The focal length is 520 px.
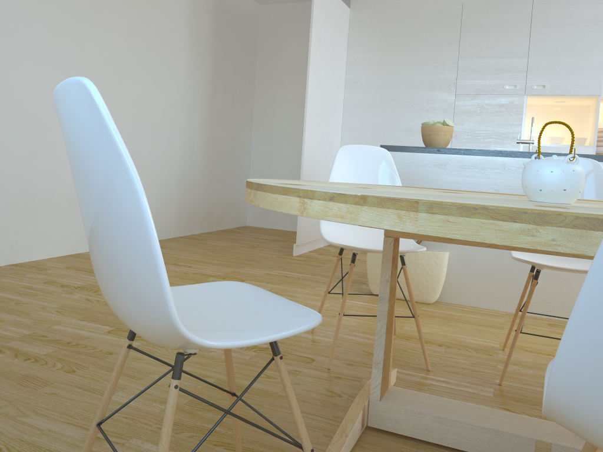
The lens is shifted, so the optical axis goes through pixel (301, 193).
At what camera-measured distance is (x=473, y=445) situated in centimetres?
145

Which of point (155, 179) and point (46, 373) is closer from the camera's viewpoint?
point (46, 373)

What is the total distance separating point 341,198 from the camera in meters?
1.14

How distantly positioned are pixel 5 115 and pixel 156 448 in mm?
2742

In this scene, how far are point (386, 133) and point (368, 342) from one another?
311cm

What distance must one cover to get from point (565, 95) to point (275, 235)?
10.4 ft

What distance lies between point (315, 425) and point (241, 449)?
275 mm

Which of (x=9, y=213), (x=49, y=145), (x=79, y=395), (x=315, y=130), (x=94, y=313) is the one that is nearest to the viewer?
(x=79, y=395)

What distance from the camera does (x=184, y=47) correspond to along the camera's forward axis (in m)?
5.02

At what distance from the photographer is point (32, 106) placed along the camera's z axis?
353cm

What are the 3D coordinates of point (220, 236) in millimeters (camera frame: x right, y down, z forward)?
(-841, 449, 5413)

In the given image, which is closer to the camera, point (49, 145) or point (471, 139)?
point (49, 145)

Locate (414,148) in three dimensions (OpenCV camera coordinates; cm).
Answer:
(71, -28, 327)

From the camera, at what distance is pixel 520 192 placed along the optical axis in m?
3.04

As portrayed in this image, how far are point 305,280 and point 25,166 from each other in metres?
2.04

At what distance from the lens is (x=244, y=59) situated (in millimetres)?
6098

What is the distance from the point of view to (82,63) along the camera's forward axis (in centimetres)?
390

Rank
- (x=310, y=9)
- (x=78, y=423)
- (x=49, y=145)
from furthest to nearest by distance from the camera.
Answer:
(x=310, y=9), (x=49, y=145), (x=78, y=423)

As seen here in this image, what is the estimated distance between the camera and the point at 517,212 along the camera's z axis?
3.02ft

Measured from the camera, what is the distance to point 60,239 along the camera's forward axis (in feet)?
12.6

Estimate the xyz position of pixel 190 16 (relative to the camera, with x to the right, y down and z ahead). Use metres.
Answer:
(-1.08, -1.72, 5.07)

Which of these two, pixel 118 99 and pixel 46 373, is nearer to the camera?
pixel 46 373

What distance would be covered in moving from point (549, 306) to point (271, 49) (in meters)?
4.45
